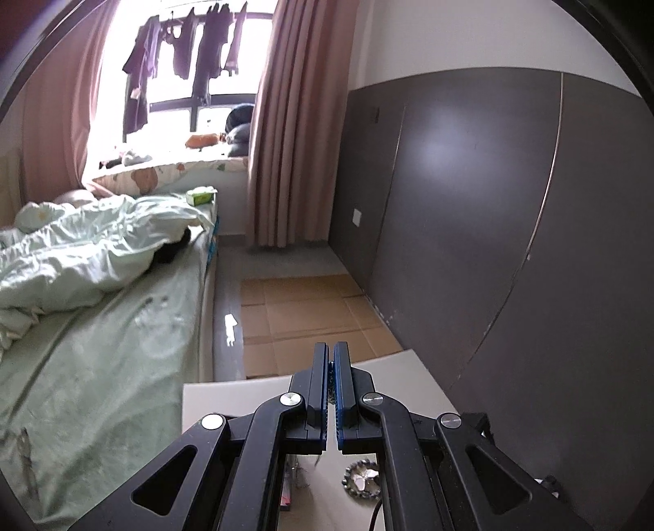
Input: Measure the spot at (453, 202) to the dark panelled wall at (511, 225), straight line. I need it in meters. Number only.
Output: 0.244
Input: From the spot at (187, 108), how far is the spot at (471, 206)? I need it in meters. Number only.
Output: 2.551
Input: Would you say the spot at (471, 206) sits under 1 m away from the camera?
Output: Yep
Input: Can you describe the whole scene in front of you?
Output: I'm looking into a bedroom with an unmade bed with pale green bedding on the left and a dark panelled wall on the right. At the far end, pink curtains frame a bright window with laundry hanging in front of it. A flattened piece of cardboard lies on the floor, and a white surface with a few small items on it is just below my gripper.
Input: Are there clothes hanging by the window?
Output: Yes, several dark garments are hanging in front of the window.
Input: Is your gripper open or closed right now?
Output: My gripper is closed, with its two fingertips almost touching.
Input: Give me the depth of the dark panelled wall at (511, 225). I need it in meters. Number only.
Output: 0.542
